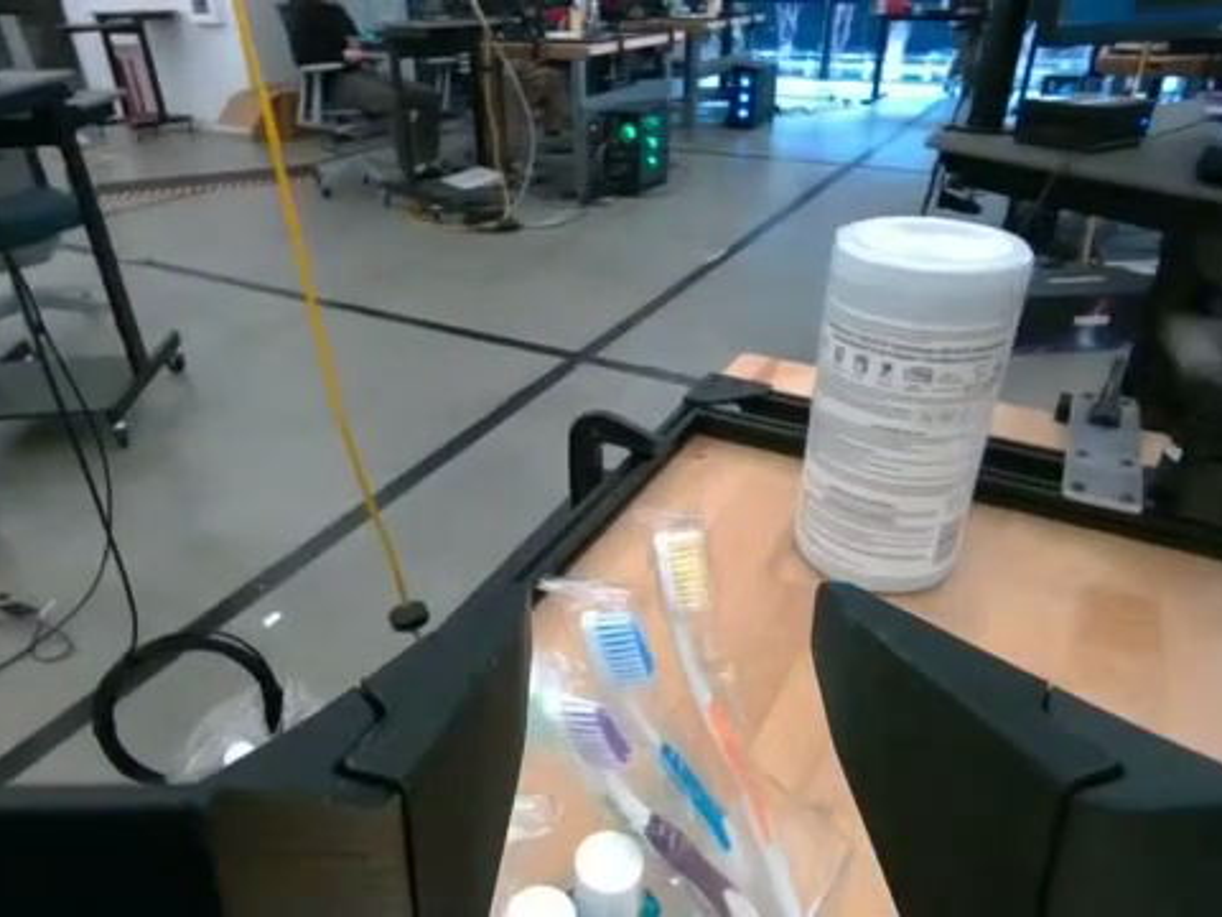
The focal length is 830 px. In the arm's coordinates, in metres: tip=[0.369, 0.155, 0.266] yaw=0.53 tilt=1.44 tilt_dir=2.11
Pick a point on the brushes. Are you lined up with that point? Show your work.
Brushes: pixel (688, 790)
Spot straight below the gripper: below the image
Gap right in the image: about 0.017 m
Gap up in the image: about 0.100 m
Image right, in the arm's axes = (cos(yaw), sin(yaw)) = (cos(0.53), sin(0.53)) = (0.863, 0.506)
Image up, in the arm's axes = (-sin(yaw), cos(yaw)) = (-0.506, 0.863)
Move = gap right * image right + gap up * image up = 0.017 * (0.863, 0.506) + 0.100 * (-0.506, 0.863) = (-0.036, 0.095) m
New position = tip + move = (0.369, 0.155) + (-0.036, 0.095) = (0.333, 0.250) m
Distance to move = sqrt((-0.036)^2 + 0.095^2) = 0.102 m
Lined up (within 0.02 m)? 0.102 >= 0.02, so no
